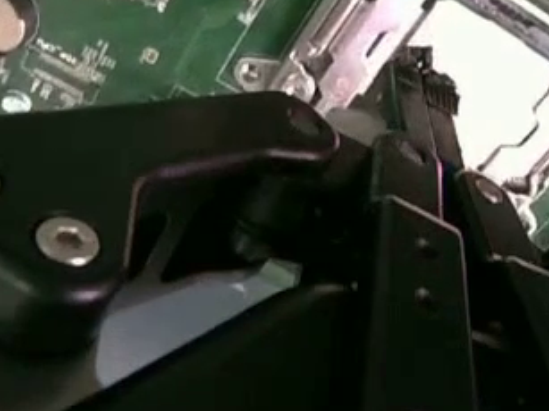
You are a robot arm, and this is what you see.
real distance the spot at column 163, row 240 to the spot at column 142, row 9 = 108 millimeters
shallower of the spot at column 142, row 9 and the spot at column 163, row 240 = The spot at column 163, row 240
depth reading for the spot at column 496, row 131 = 186 millimeters
distance to the spot at column 512, row 181 minus distance to the spot at column 269, row 113 = 87 millimeters
measured depth of the spot at column 76, row 152 = 86 millimeters
the spot at column 501, row 138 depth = 187 millimeters
the spot at column 269, row 113–the spot at column 496, row 131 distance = 99 millimeters
